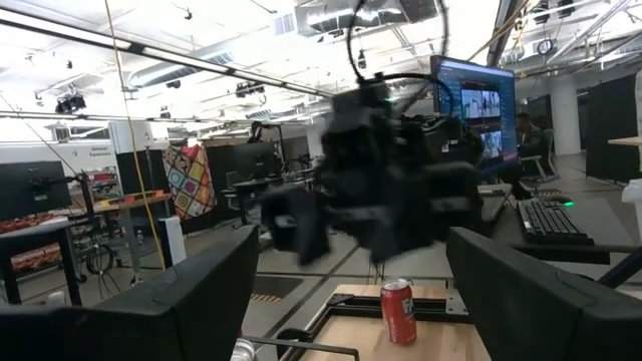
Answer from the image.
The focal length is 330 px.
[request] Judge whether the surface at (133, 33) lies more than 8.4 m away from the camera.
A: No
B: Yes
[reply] A: No
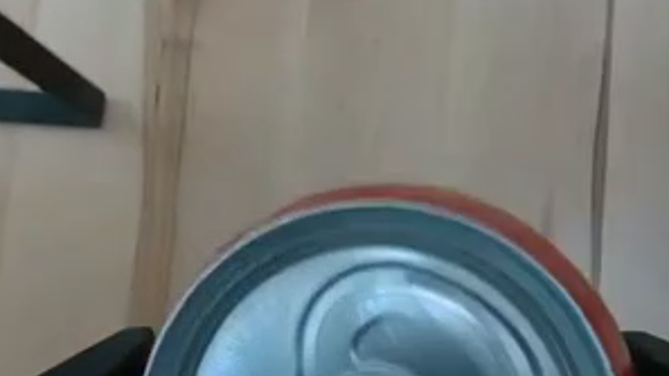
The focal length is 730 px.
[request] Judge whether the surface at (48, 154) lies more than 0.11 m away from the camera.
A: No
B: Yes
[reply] B: Yes
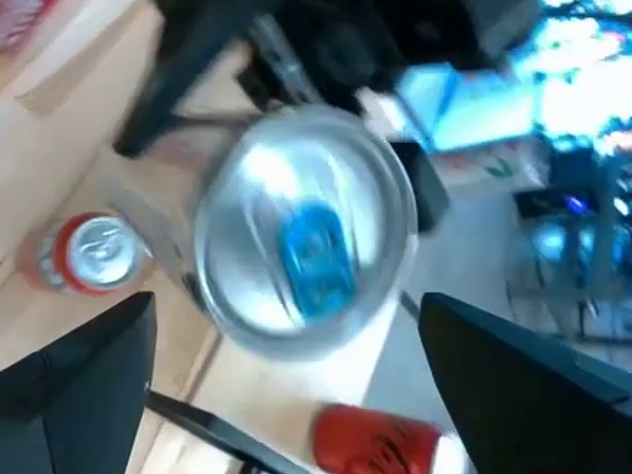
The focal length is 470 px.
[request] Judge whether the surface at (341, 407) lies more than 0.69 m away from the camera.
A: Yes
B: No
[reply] B: No
